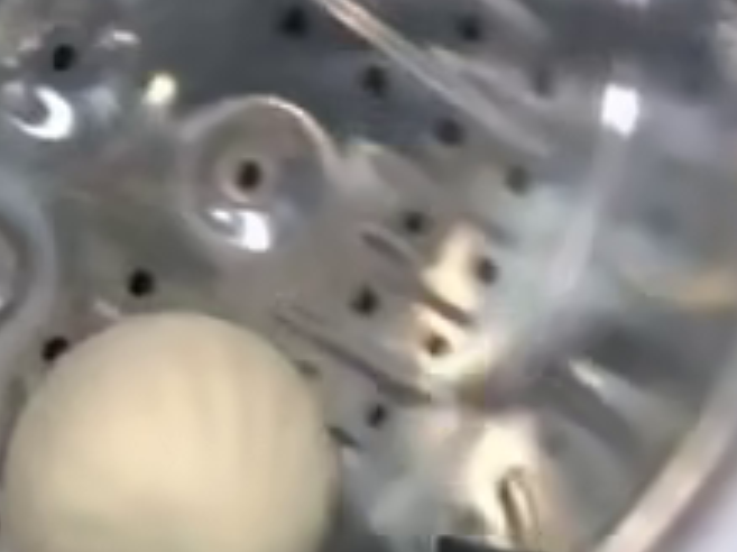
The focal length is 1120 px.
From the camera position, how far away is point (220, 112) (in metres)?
0.248

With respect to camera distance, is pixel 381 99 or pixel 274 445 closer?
pixel 274 445

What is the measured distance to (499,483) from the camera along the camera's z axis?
10.24 inches

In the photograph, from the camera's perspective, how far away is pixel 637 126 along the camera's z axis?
28.4 centimetres

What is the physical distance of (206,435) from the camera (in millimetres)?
219

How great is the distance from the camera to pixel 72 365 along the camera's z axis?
0.228 metres

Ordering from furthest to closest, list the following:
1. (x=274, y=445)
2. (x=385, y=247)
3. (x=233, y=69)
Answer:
1. (x=385, y=247)
2. (x=233, y=69)
3. (x=274, y=445)

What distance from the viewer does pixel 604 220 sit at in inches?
11.23

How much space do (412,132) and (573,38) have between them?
4.8 cm

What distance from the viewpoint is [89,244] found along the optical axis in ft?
0.787

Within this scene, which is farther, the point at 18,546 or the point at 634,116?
the point at 634,116

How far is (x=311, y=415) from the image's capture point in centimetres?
24.9

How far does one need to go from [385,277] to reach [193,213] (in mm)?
51

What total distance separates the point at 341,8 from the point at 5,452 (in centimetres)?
12.7

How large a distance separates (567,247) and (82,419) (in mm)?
132

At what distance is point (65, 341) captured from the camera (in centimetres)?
24.4

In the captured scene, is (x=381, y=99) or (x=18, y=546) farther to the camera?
(x=381, y=99)

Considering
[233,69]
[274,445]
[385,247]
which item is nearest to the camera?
[274,445]

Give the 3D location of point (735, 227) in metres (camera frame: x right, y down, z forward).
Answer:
(0.075, -0.010, 0.251)

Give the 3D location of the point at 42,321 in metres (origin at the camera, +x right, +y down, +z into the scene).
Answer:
(-0.072, 0.010, 0.239)

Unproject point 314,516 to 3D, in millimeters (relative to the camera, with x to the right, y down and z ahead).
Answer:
(-13, 54, 253)

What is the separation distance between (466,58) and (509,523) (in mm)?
109
